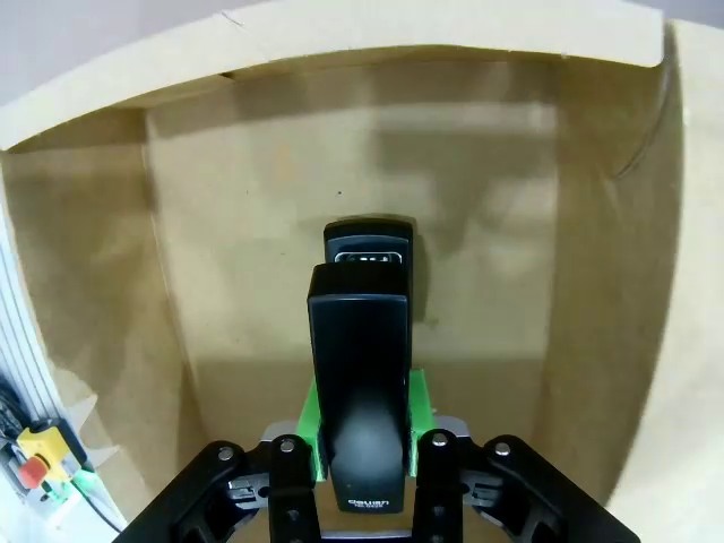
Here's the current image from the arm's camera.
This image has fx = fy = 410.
[request] How far do you reckon the point at (267, 413) is from the box floor at (474, 304)? In centimetres, please. Leave out the unit.
[reply] 12.2
[request] How far do you reckon the black stapler at (363, 373) is from the point at (602, 58)? In centimetres, please. Leave out the unit.
[reply] 10.6
[request] How far do you reckon the point at (101, 163) is from the point at (377, 166)? In centimetres, please. Leave out the unit.
[reply] 11.3
